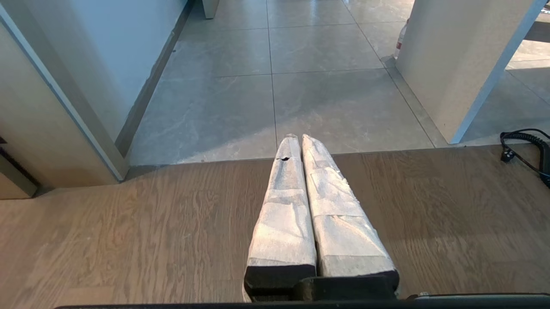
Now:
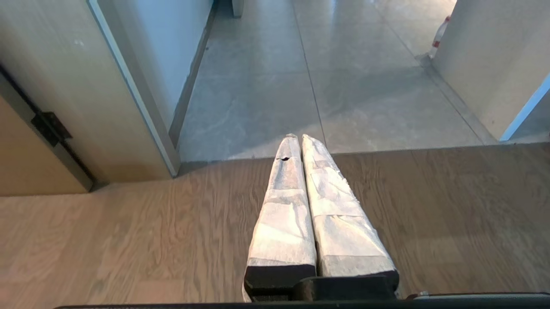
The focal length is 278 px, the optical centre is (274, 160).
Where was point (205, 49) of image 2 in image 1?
[172, 51]
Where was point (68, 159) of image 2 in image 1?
[4, 165]
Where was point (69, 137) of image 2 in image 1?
[4, 143]
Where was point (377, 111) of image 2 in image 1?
[333, 113]
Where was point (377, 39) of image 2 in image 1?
[345, 41]
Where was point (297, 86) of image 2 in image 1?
[257, 88]
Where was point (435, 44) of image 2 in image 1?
[398, 46]
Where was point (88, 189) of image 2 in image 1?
[31, 195]
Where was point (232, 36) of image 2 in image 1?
[201, 38]
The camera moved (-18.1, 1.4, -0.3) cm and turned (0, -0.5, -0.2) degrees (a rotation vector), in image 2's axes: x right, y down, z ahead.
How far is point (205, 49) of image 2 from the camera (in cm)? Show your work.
Same point in image 1: (172, 51)
Lens distortion: small
Without the rotation = (172, 51) rotated by (0, 0.5, 0.2) degrees = (175, 51)
Parallax in x = 175 - 205 = -30 px
Pixels from centre = 175 - 274 = -99 px
Depth = (focal length * move right - pixels from centre * move ahead) / parallax = (278 * (-18.1) - (-99) * (-0.3)) / (-30) = (-5031.8 - 29.7) / (-30) = -5061.5 / (-30) = 168.7 cm
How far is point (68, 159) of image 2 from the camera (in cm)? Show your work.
Same point in image 1: (4, 165)
Lens distortion: small
Without the rotation = (4, 165) rotated by (0, 0.5, 0.2) degrees = (9, 164)
Parallax in x = 9 - 68 = -59 px
Pixels from centre = 9 - 274 = -265 px
Depth = (focal length * move right - pixels from centre * move ahead) / parallax = (278 * (-18.1) - (-265) * (-0.3)) / (-59) = (-5031.8 - 79.5) / (-59) = -5111.3 / (-59) = 86.6 cm
